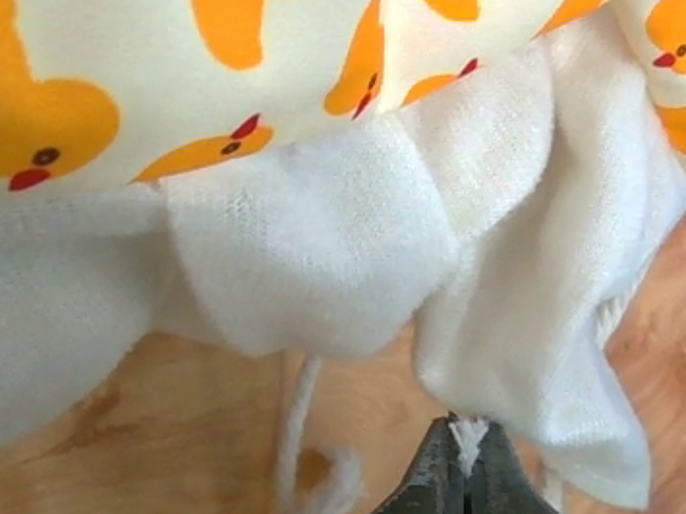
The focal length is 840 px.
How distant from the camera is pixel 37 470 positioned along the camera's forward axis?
20.6 cm

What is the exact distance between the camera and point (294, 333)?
0.12 m

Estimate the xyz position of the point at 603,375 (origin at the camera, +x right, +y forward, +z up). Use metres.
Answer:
(0.045, 0.140, -0.021)

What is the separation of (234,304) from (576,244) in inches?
2.13

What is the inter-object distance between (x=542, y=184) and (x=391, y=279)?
1.35 inches

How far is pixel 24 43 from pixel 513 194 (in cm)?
7.6

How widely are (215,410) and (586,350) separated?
0.14 metres

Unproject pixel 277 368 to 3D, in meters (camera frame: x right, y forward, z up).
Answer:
(-0.019, 0.261, -0.034)

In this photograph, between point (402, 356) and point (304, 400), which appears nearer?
point (304, 400)

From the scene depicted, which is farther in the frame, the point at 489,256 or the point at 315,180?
the point at 489,256

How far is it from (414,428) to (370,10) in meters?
0.23

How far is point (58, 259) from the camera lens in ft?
0.29

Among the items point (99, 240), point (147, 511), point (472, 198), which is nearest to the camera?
point (99, 240)

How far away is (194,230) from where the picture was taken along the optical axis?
0.09 meters

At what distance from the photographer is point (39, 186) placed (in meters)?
0.07

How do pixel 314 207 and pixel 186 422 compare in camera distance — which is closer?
pixel 314 207

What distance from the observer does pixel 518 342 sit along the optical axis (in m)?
0.13

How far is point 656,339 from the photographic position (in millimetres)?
439

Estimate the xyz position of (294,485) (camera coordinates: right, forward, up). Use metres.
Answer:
(-0.014, 0.254, -0.070)

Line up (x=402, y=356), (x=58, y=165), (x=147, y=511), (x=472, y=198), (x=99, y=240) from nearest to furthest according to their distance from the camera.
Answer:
(x=58, y=165), (x=99, y=240), (x=472, y=198), (x=147, y=511), (x=402, y=356)

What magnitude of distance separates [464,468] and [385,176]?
0.137 feet

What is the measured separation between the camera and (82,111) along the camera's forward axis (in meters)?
0.07

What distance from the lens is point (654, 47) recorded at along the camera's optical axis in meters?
0.13
